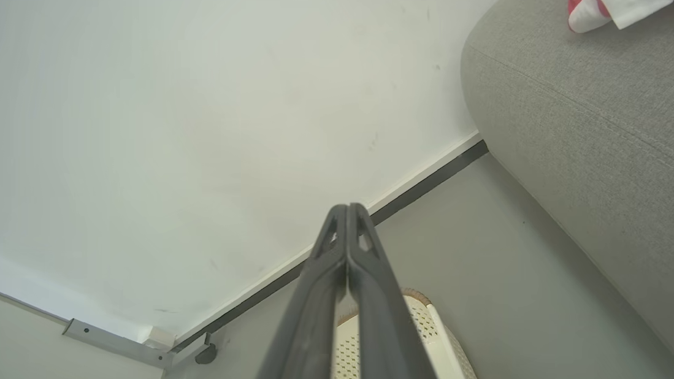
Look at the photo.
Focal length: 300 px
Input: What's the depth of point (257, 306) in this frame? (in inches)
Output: 38.6 inches.
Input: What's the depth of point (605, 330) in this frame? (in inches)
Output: 15.1 inches.
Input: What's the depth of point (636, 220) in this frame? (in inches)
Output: 8.5 inches.
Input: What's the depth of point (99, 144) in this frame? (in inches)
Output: 26.7 inches.
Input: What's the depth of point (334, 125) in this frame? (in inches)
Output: 26.9 inches.
